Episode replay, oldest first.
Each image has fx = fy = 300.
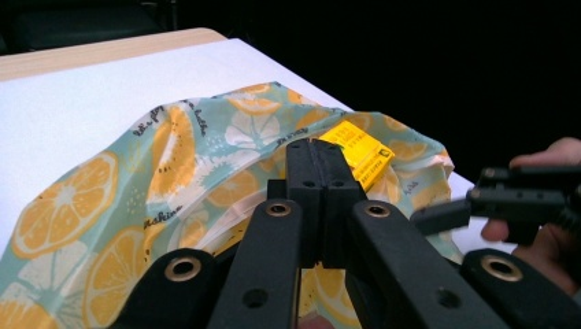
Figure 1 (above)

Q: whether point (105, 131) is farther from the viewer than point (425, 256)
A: Yes.
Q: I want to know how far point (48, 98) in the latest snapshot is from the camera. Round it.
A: 0.30 metres.
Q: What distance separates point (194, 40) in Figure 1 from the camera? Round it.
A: 0.48 metres.
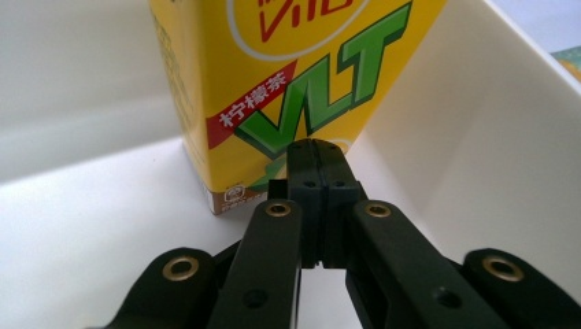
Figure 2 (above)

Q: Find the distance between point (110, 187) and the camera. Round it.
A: 0.12 metres.
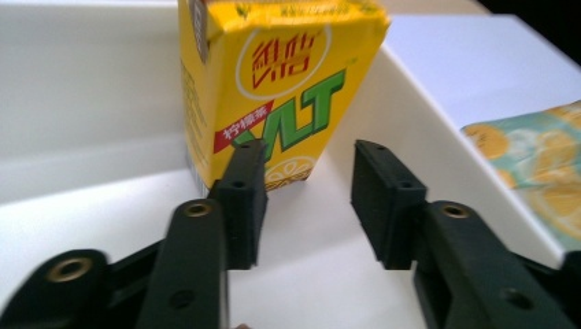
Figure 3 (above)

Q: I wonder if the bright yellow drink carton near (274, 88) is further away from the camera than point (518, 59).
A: No.
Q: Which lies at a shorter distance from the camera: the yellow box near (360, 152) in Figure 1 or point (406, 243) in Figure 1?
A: Point (406, 243) in Figure 1.
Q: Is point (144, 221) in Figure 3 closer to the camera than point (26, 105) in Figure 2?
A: No.
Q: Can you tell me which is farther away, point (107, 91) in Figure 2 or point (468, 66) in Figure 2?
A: Point (107, 91) in Figure 2.
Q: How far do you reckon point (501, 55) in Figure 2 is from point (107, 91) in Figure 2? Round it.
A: 0.15 metres.
